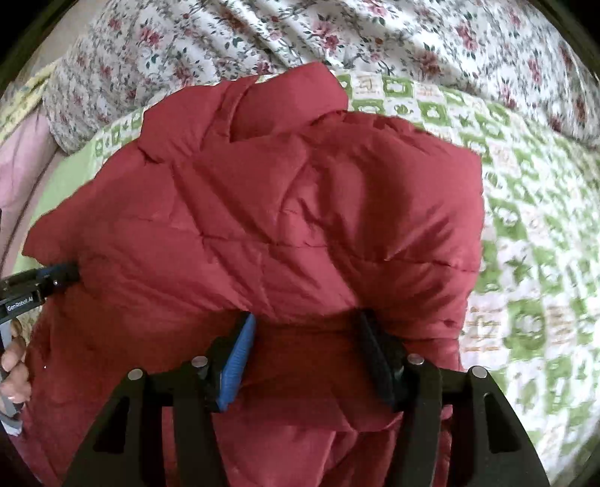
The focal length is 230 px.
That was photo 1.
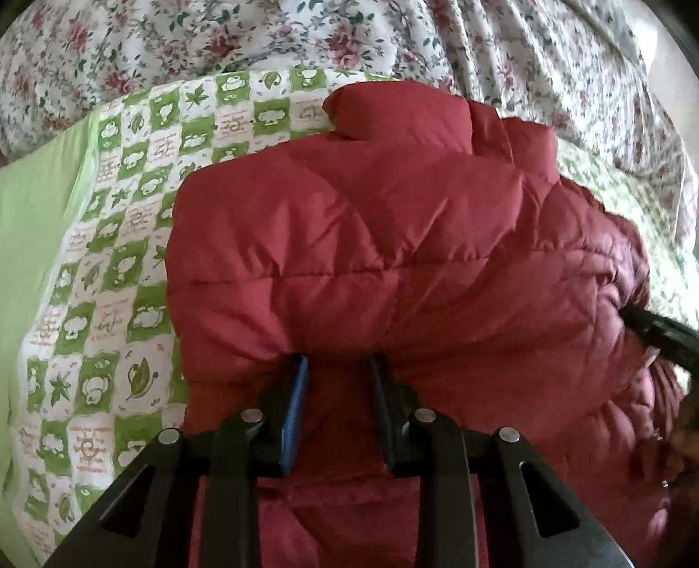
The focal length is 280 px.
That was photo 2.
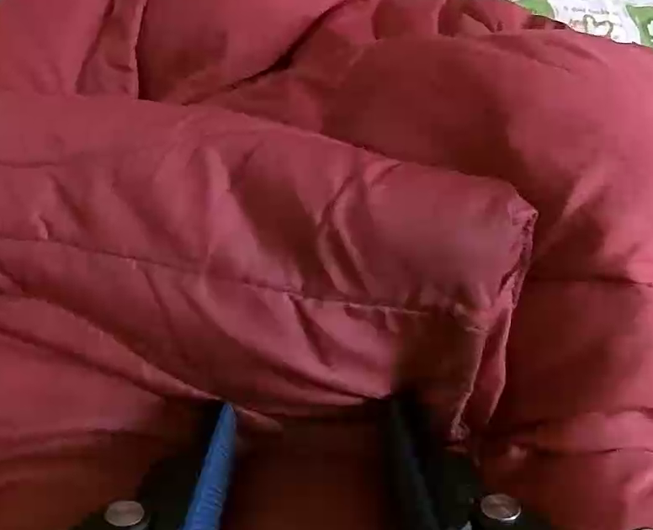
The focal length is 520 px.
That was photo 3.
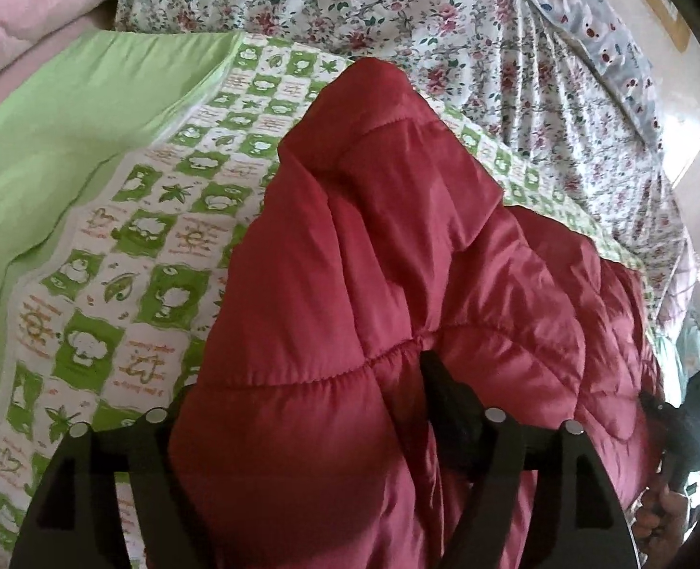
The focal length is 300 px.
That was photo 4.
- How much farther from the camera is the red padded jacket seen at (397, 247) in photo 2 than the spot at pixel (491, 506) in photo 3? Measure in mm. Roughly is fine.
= 32
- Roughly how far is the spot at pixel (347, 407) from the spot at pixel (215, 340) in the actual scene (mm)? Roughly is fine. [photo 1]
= 61
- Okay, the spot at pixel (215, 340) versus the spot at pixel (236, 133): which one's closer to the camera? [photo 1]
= spot at pixel (215, 340)
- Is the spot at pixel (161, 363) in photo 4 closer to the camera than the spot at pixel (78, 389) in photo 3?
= no
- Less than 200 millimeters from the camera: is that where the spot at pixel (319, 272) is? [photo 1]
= yes
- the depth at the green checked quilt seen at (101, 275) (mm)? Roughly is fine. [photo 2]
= 159
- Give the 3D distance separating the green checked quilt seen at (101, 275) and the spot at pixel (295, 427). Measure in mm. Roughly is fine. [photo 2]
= 204
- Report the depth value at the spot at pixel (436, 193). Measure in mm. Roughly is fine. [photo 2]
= 110
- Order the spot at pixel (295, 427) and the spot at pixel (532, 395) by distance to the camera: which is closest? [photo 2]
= spot at pixel (295, 427)
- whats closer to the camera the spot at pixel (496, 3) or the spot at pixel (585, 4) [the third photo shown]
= spot at pixel (496, 3)
